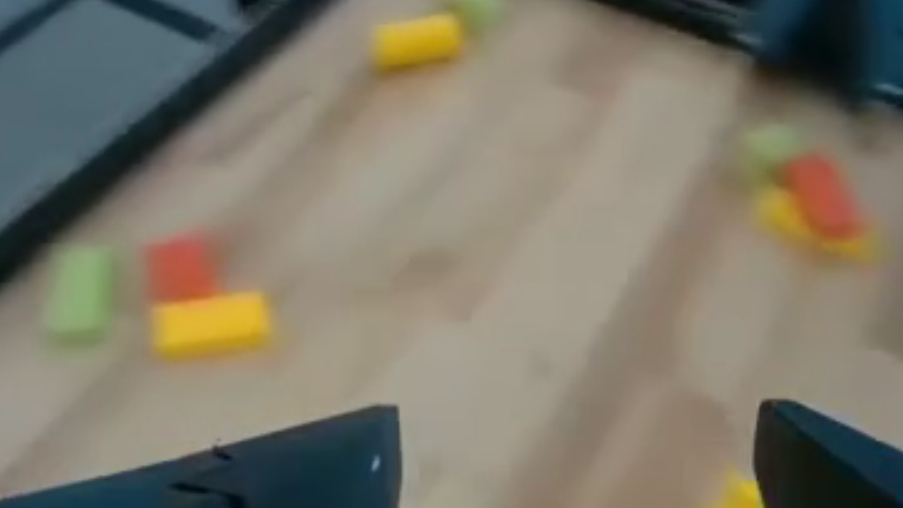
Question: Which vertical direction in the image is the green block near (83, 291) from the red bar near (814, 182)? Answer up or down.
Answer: down

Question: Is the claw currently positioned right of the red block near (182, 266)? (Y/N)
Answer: Y

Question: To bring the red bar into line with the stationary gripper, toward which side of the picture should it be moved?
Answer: left

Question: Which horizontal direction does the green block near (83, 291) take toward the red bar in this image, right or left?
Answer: right

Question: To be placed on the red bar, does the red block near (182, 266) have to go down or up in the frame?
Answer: up

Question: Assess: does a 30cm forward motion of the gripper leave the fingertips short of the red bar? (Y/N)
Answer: Y

